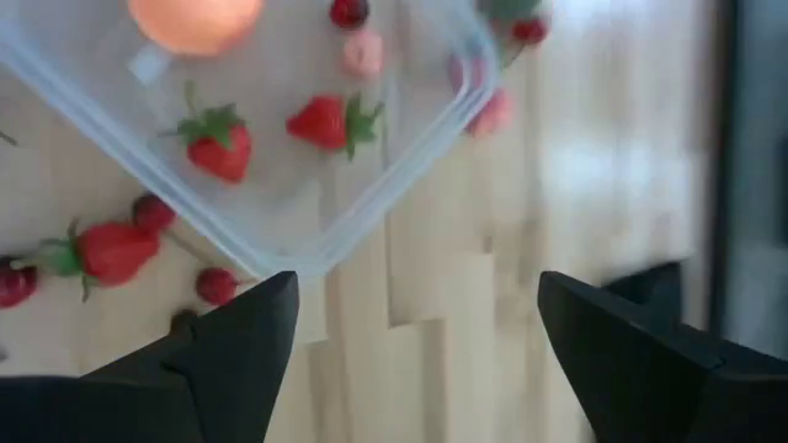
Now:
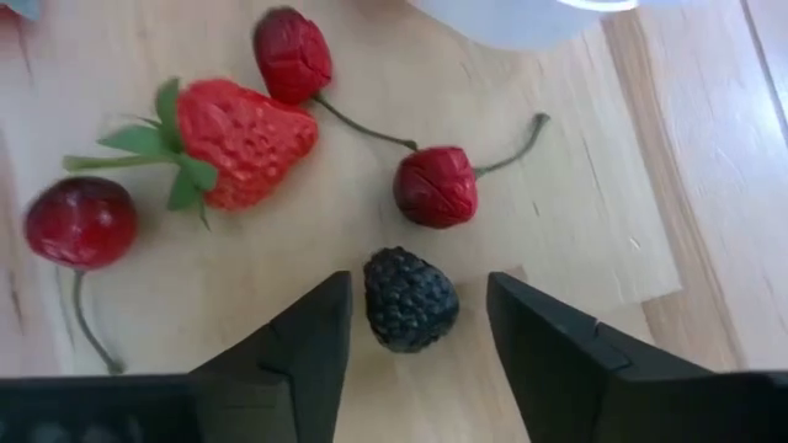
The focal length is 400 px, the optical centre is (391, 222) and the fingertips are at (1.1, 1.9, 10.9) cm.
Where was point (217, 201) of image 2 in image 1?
[98, 279]
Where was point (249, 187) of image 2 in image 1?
[116, 272]
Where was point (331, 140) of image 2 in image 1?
[168, 249]
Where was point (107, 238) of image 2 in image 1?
[15, 296]
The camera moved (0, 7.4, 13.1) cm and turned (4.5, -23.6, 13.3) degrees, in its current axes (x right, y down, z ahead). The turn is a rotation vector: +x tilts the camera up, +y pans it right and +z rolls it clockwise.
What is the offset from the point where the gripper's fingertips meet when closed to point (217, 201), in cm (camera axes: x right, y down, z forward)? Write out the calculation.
In image 1: (98, 279)
Lens distortion: small
With the camera's turn undone = (98, 279) rotated by (-4.5, 23.6, -13.3) degrees = (317, 338)
Parallax in y = 338 - 201 = 137 px
Pixels from centre = 338 - 222 = 116 px
Depth = (focal length * move down - pixels from centre * move ahead) / parallax = (400 * 7.4 - 116 * 13.1) / 137 = (2960 - 1519.6) / 137 = 1440.4 / 137 = 10.5 cm
Right of the camera = (x - centre x) * depth / focal length = (217 - 391) * 10.5 / 400 = -4.6 cm
Down from the camera = (y - centre y) * depth / focal length = (201 - 222) * 10.5 / 400 = -0.6 cm
From the fingertips = (right, down, depth) - fingertips = (-4.6, -0.6, 10.5) - (1.1, 1.9, 10.9) = (-5.7, -2.5, -0.4) cm
Would the fingertips close on that exact spot? no
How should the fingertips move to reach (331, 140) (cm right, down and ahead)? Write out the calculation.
In image 1: (168, 249)
Lens distortion: small
With the camera's turn undone = (168, 249) rotated by (-4.5, 23.6, -13.3) degrees = (363, 303)
Parallax in y = 303 - 140 = 163 px
Pixels from centre = 303 - 222 = 81 px
Depth = (focal length * move down - pixels from centre * move ahead) / parallax = (400 * 7.4 - 81 * 13.1) / 163 = (2960 - 1061.1) / 163 = 1898.9 / 163 = 11.6 cm
Right of the camera = (x - centre x) * depth / focal length = (331 - 391) * 11.6 / 400 = -1.7 cm
Down from the camera = (y - centre y) * depth / focal length = (140 - 222) * 11.6 / 400 = -2.4 cm
From the fingertips = (right, down, depth) - fingertips = (-1.7, -2.4, 11.6) - (1.1, 1.9, 10.9) = (-2.8, -4.3, 0.7) cm
Would the fingertips close on that exact spot? no
